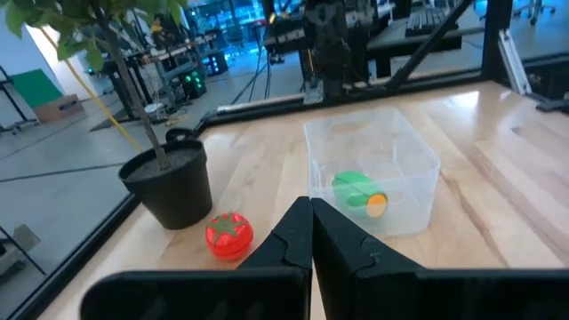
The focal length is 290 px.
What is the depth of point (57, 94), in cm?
521.8
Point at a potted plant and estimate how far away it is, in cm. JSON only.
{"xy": [163, 174], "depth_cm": 35.5}
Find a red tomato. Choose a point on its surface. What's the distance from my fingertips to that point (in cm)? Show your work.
Where the fingertips would meet: at (313, 213), depth ≈ 11.0 cm
Red tomato: at (229, 229), depth ≈ 32.5 cm
Ahead = object depth − fingertip depth = 32.5 − 11.0 = 21.5 cm
Right of the fingertips ≈ -7.5 cm
Down from the fingertips ≈ 5.6 cm
Straight-line distance = √(ahead² + right² + down²) = √(21.5² + (-7.5)² + 5.6²) = 23.4 cm
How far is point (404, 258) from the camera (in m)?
0.064
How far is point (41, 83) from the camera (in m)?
5.033
